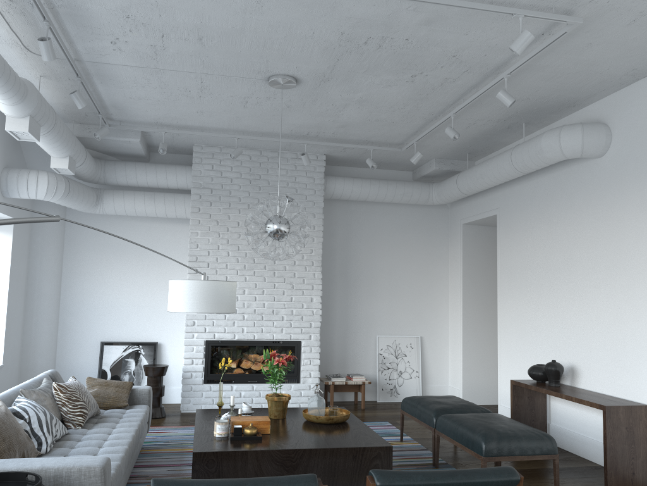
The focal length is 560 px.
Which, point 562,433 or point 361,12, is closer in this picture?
point 361,12

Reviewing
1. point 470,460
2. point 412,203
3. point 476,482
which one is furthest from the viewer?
point 412,203

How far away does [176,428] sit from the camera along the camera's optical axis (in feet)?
18.8

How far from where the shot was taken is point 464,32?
3874mm

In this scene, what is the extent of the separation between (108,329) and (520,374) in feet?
16.2

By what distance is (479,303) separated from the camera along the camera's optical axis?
769cm

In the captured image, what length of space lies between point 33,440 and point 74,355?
376 cm

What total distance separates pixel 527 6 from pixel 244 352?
16.0 feet

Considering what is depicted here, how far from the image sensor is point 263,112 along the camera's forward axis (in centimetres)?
565

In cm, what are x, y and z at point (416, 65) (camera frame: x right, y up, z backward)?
(74, 140, -444)

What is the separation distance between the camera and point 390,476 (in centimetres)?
220

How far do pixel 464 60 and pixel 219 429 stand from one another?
10.7 ft

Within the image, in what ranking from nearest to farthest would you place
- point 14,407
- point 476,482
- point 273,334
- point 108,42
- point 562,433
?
1. point 476,482
2. point 14,407
3. point 108,42
4. point 562,433
5. point 273,334

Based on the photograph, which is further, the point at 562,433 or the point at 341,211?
the point at 341,211

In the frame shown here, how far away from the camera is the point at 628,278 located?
4.64 meters

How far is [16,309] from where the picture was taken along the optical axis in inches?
248

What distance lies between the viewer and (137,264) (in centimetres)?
719

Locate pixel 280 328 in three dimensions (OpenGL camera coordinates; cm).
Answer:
(-52, -105, -690)

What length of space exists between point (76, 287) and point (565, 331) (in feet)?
18.6

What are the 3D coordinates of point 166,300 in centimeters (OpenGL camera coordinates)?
(-202, -74, -722)

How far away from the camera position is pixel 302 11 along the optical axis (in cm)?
365

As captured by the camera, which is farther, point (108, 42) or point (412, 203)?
point (412, 203)

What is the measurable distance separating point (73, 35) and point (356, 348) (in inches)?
204
